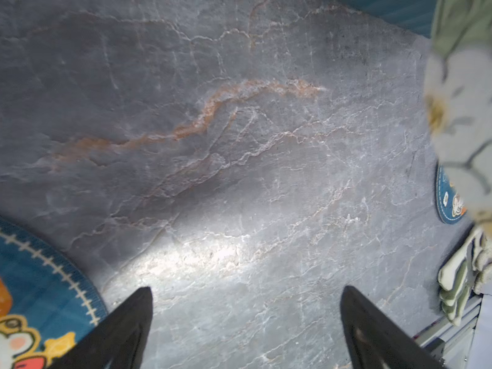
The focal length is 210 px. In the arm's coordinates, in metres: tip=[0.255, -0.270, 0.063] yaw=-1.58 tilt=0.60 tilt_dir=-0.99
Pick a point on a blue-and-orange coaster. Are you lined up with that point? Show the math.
Blue-and-orange coaster: at (22, 304)
Spot straight below the gripper: (205, 255)
Error right in the image ≈ -0.087 m
Error up in the image ≈ -0.002 m
Image right, in the arm's axes = (cos(yaw), sin(yaw)) = (cos(-1.58), sin(-1.58)) = (-0.009, -1.000)
Image up, in the arm's axes = (-sin(yaw), cos(yaw)) = (1.000, -0.009)
Move = error right · image right + error up · image up = -0.087 · (-0.009, -1.000) + (-0.002) · (1.000, -0.009) = (-0.001, 0.087) m
New position = tip + move = (0.255, -0.270) + (-0.001, 0.087) = (0.254, -0.183) m
Length of the move = √((-0.001)² + 0.087²) = 0.087 m
Lined up (within 0.02 m)? 0.087 ≥ 0.02, so no
